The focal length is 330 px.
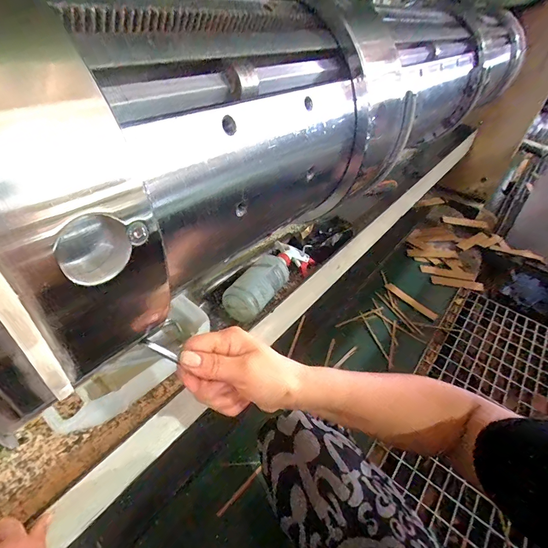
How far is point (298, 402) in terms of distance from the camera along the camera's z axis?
29.4 cm

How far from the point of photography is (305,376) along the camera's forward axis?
30.7 centimetres

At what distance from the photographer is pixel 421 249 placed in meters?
1.418

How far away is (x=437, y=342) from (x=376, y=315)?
0.209m

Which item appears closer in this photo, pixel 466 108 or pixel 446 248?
pixel 466 108

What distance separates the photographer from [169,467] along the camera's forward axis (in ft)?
2.406

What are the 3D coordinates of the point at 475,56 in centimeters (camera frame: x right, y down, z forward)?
(41.2, -44.3, 66.9)

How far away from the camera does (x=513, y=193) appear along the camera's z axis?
1.903 meters

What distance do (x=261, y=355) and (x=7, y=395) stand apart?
6.69 inches

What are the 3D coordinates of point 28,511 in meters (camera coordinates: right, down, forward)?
(-0.265, 0.256, 0.354)

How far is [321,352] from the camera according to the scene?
103.2 cm

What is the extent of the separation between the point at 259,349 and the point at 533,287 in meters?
1.717

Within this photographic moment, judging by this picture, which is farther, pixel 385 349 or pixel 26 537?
pixel 385 349

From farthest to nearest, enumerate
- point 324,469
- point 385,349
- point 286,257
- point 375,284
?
1. point 375,284
2. point 385,349
3. point 286,257
4. point 324,469

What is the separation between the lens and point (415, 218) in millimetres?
1429

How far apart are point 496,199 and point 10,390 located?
2.021 m

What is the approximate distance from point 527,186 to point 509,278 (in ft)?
2.664

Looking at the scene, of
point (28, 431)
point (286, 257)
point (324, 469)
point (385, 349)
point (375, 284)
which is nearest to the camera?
point (28, 431)

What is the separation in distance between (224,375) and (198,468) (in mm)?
606

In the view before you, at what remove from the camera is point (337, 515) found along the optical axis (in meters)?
0.460

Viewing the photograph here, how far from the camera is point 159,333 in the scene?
539 millimetres

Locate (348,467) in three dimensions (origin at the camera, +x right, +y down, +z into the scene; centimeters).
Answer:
(11.3, 29.6, 50.2)

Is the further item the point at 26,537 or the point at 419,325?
the point at 419,325
